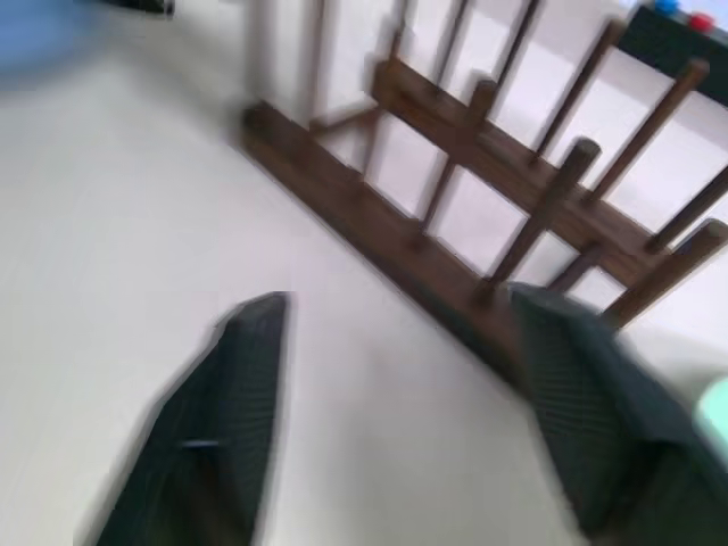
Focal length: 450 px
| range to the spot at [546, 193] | 15 cm |
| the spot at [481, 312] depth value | 19 cm |
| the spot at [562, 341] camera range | 8 cm |
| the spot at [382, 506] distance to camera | 14 cm |
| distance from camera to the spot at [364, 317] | 19 cm |
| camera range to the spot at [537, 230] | 16 cm |
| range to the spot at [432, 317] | 20 cm |
